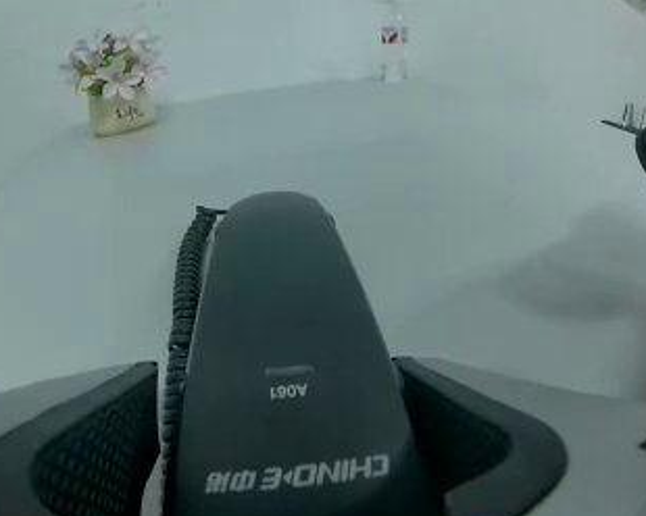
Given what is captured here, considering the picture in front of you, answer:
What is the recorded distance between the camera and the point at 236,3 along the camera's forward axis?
54.8 cm

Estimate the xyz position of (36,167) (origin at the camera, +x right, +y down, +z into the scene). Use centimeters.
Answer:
(-41.6, -12.1, 33.3)

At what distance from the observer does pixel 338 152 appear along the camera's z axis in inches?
12.71

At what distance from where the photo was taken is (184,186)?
0.27 metres

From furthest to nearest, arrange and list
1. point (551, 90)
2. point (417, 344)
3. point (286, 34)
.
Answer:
point (551, 90)
point (286, 34)
point (417, 344)

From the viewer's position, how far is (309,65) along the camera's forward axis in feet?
2.32

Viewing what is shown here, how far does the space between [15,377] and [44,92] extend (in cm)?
71.3

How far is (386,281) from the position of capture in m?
0.17

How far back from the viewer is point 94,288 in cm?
15.8

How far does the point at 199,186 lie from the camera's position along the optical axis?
0.870ft

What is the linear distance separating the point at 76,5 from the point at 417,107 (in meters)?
0.72

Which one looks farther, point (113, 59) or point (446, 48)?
point (446, 48)

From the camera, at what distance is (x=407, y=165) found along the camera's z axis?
0.30m

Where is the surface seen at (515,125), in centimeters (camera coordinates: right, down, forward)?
(30.0, -19.0, 42.4)

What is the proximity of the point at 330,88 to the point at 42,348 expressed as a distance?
27.68 inches

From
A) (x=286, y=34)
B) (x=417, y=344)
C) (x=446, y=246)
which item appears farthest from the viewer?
(x=286, y=34)

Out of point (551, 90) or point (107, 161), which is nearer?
point (107, 161)

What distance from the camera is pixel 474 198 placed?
0.798 feet

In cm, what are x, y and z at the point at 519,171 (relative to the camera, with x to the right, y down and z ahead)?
(20.0, -8.0, 28.9)

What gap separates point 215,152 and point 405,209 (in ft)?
0.74

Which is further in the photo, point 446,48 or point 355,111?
point 446,48

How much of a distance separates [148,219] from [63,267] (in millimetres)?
73

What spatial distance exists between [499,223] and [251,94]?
1.984ft
